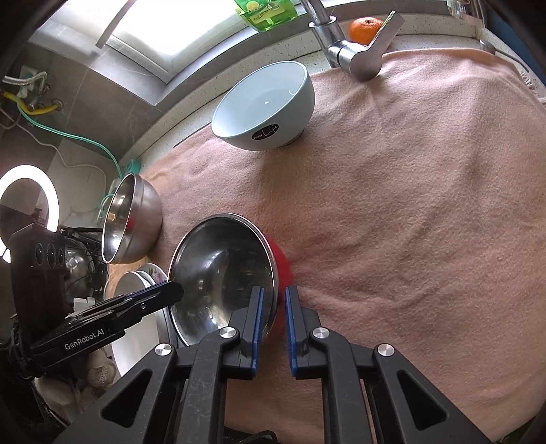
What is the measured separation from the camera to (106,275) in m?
0.52

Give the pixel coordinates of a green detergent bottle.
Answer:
(269, 12)

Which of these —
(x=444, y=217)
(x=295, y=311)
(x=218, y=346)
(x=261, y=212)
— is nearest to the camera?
(x=218, y=346)

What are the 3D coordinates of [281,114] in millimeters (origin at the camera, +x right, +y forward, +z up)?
(5, 143, 94)

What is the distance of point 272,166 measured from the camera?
207mm

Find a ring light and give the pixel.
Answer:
(30, 208)

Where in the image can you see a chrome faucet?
[347,51]

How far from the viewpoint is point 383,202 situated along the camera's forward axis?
14.6 centimetres

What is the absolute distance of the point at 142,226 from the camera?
0.789 ft

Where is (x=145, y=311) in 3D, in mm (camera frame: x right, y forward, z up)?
(-101, 135, -57)

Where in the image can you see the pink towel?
[409,204]

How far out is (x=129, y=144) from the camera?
0.53 m

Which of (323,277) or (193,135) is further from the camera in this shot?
(193,135)

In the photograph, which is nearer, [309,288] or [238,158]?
[309,288]

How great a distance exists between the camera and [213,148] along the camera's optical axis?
0.907ft

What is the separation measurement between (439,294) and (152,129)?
689 millimetres

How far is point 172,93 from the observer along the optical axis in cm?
38.0

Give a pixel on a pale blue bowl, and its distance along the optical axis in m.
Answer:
(266, 106), 0.196 m

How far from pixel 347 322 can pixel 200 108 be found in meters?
0.53

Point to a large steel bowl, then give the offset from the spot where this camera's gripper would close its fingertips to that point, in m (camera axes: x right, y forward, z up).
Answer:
[133, 218], offset (-0.180, 0.096, 0.061)

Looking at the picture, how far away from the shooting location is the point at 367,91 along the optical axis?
0.17m

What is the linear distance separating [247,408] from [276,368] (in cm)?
6.4

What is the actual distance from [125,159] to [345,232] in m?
0.79
